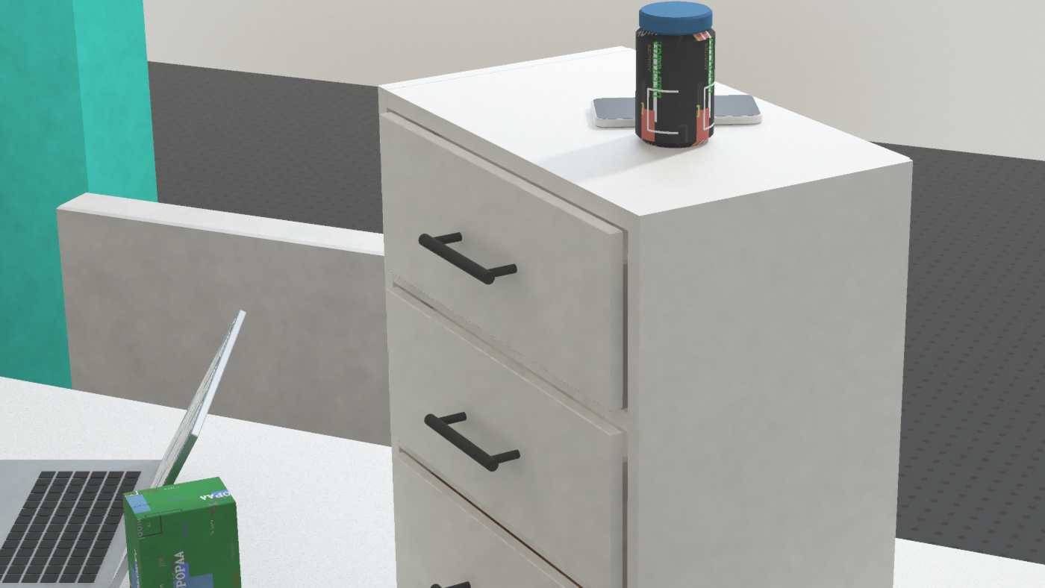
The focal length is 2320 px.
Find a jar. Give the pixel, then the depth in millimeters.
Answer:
(675, 74), 1905 millimeters

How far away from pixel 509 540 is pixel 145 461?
26.82 inches

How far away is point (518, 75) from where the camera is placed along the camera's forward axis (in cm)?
215.6

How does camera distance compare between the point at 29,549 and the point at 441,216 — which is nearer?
the point at 441,216

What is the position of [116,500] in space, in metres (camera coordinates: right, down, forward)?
(-0.438, 0.222, 2.502)

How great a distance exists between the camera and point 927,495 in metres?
4.442

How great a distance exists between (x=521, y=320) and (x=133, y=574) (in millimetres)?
506

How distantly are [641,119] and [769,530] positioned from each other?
1.174ft

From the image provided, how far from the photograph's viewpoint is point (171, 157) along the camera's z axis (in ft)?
21.602

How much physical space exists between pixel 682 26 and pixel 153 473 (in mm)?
956

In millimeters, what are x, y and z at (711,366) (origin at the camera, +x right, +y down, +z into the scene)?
(150, 57, 1848)

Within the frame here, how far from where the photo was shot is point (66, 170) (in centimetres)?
479.1

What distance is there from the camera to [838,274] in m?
1.886

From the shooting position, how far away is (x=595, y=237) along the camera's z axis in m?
1.809

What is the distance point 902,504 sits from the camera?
440.7 centimetres

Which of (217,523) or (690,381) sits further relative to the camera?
(217,523)

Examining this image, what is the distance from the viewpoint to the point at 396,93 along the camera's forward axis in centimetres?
210.4
